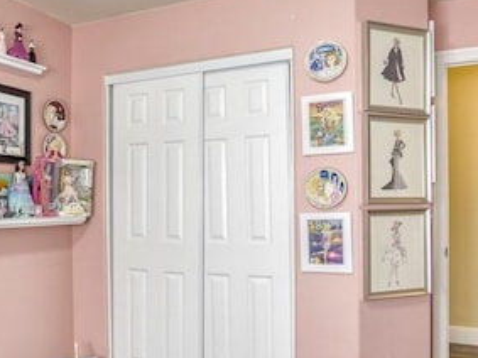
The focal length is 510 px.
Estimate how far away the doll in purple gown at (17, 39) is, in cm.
299.2
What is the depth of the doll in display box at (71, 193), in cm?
321.9
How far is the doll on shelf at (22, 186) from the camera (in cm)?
290.0
